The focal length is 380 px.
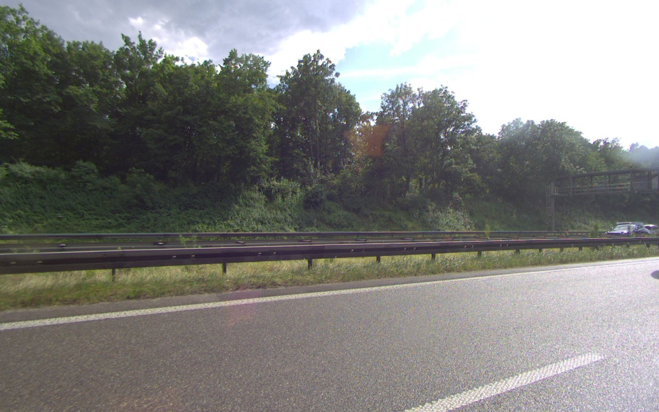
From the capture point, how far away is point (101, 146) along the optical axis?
37643mm

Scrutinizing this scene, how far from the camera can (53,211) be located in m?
26.3

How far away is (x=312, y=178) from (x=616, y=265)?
3125cm

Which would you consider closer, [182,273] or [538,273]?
[182,273]

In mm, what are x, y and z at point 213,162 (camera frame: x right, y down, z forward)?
(-14768, -5331, 48260)

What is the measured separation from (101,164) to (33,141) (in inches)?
371

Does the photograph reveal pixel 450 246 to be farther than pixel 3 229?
No

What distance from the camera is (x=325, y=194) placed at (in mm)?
41683

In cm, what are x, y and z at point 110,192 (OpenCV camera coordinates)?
(-1733, -103, 2970)

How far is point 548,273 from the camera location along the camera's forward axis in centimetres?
977

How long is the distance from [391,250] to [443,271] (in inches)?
57.2

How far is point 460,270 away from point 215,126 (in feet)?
90.6

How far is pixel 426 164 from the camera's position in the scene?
56.9m

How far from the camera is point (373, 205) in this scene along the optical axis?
1720 inches

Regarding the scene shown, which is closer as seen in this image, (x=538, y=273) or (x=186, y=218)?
(x=538, y=273)

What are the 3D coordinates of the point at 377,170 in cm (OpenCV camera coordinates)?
(560, -397, 4488)

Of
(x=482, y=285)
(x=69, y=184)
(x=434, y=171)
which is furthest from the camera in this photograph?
(x=434, y=171)

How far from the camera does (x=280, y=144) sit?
52.1 metres

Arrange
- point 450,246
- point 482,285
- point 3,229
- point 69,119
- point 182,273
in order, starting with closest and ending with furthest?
point 182,273 < point 482,285 < point 450,246 < point 3,229 < point 69,119

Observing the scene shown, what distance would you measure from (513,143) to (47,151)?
59521mm

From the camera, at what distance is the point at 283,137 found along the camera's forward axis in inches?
2077

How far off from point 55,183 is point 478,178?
49.8m

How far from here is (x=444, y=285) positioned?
25.5 ft
